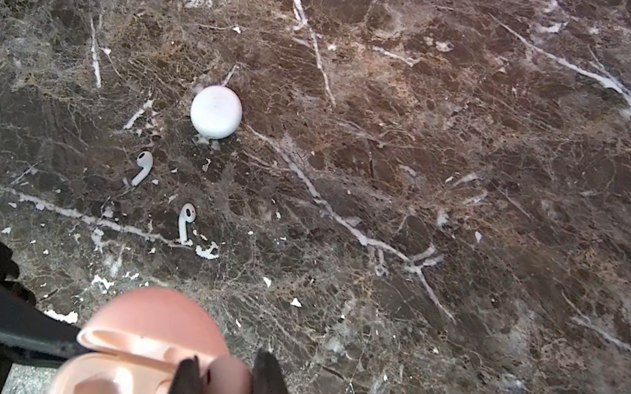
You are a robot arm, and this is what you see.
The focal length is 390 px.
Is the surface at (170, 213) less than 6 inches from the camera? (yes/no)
No
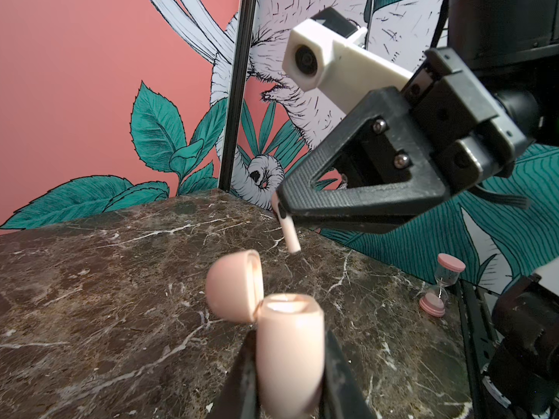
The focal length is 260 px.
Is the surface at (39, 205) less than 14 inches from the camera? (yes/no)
No
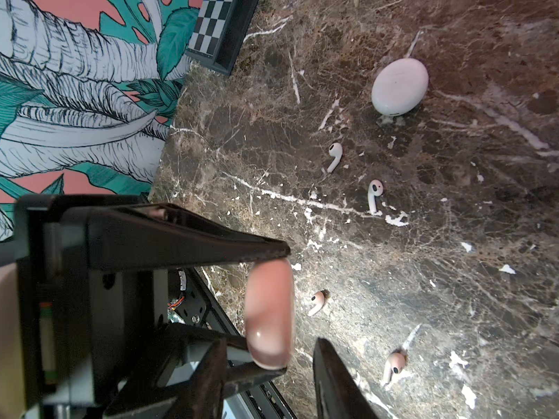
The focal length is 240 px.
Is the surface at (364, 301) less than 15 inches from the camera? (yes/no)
Yes
